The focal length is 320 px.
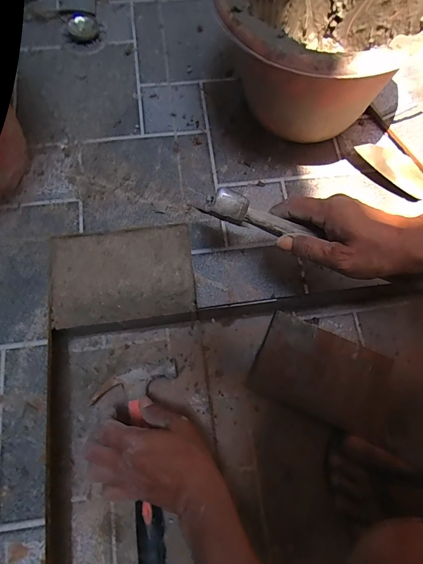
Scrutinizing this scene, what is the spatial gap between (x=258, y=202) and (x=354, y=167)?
164 millimetres

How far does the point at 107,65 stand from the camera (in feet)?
1.768

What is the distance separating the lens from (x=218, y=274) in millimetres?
444

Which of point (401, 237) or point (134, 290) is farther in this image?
point (134, 290)

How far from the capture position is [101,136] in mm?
506

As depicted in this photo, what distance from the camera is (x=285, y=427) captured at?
0.463m

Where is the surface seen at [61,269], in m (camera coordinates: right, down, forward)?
(-0.210, -0.018, 0.446)

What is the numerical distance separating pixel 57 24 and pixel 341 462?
2.769ft

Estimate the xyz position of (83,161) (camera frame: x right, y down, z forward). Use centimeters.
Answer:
(-19.7, -18.5, 48.8)

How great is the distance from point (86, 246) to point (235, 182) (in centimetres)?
24.1

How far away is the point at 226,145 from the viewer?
49.3cm

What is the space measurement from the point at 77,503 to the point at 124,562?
97 millimetres

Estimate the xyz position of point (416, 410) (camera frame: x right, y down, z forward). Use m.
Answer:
(0.312, 0.196, 0.483)

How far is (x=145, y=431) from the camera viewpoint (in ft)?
1.153

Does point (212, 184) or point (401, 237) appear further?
point (212, 184)

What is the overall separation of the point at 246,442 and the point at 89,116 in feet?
1.844

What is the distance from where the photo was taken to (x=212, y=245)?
45.4 cm

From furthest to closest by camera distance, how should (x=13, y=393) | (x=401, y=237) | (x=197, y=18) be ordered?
1. (x=197, y=18)
2. (x=13, y=393)
3. (x=401, y=237)

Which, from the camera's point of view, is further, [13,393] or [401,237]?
[13,393]

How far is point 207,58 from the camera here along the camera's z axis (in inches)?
21.71

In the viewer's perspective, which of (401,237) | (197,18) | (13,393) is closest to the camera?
(401,237)

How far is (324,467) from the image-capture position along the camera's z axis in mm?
442

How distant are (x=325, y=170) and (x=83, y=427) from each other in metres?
0.527
